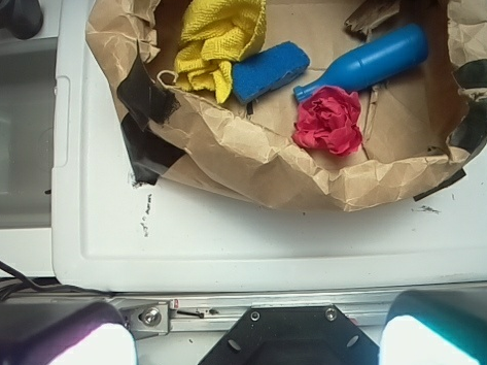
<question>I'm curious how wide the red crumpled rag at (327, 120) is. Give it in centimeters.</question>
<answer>Just about 4.8 cm.</answer>
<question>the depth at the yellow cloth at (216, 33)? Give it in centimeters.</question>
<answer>That's 25.2 cm.</answer>
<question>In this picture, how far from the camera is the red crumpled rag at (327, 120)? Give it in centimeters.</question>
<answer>Depth: 25.3 cm.</answer>
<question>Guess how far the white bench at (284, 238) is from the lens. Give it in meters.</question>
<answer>Estimated at 0.275 m.</answer>
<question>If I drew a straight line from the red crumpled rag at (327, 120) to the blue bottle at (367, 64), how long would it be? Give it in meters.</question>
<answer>About 0.059 m, straight-line.</answer>
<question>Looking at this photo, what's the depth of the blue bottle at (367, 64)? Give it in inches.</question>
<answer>I'd estimate 10.4 in.</answer>
